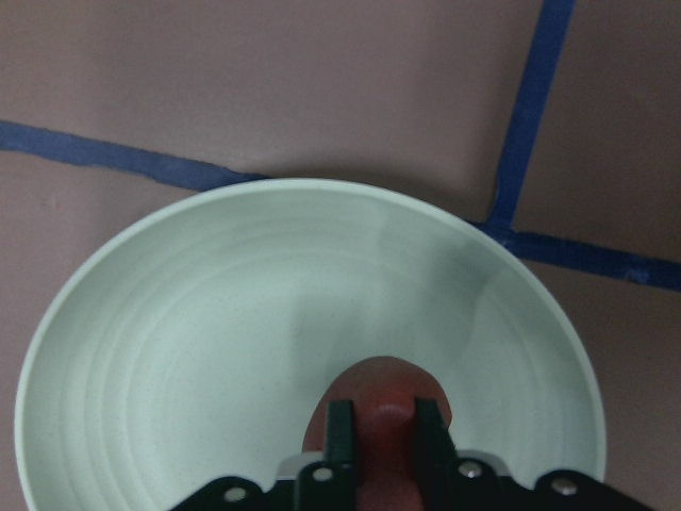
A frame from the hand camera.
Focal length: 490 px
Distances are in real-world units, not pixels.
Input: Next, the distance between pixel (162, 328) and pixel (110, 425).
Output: 0.045 m.
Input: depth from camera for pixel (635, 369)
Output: 0.183 m.
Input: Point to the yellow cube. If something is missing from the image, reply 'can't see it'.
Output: can't see it
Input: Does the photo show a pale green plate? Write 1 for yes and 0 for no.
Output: 1
